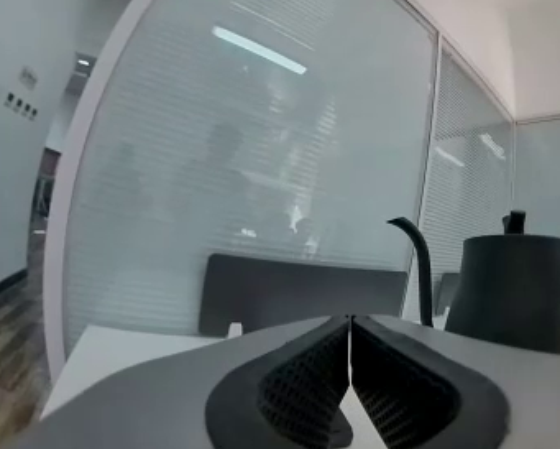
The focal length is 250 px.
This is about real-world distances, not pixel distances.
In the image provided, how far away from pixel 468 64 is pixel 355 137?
1.188m

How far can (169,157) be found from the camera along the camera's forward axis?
0.670 m

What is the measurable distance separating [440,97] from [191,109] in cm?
120.7

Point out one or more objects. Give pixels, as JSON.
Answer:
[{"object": "kettle", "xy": [509, 295]}]

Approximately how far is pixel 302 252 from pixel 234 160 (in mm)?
373

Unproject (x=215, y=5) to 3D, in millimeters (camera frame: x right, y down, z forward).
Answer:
(-246, -671, 630)

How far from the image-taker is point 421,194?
1.029m

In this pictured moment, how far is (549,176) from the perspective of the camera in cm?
117.8

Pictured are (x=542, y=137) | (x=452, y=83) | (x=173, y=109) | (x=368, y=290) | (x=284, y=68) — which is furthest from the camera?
(x=542, y=137)

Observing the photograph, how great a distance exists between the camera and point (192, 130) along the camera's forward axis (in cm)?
68.1

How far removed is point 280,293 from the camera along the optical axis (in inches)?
30.72

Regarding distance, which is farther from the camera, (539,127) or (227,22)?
(539,127)

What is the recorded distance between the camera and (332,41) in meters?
0.786

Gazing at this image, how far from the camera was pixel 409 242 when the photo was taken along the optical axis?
103.4 centimetres

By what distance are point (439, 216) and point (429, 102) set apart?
0.602 m

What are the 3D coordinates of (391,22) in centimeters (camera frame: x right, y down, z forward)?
(48.2, -97.4, 87.0)

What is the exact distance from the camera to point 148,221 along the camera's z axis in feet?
2.202

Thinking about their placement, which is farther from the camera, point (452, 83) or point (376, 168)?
point (452, 83)
